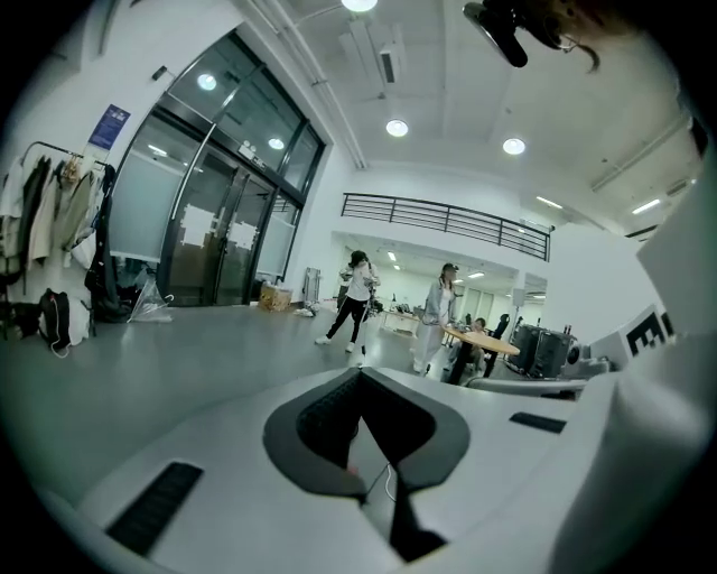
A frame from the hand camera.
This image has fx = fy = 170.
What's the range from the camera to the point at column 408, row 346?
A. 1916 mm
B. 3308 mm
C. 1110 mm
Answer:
B. 3308 mm
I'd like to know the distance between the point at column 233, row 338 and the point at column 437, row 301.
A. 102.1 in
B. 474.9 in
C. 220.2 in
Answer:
A. 102.1 in
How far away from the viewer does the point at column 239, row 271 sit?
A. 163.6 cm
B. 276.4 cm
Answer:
B. 276.4 cm
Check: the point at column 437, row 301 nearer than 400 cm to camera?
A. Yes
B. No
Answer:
A. Yes
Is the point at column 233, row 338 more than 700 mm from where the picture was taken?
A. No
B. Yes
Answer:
B. Yes
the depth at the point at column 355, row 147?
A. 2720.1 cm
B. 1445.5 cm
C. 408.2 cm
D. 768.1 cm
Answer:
C. 408.2 cm
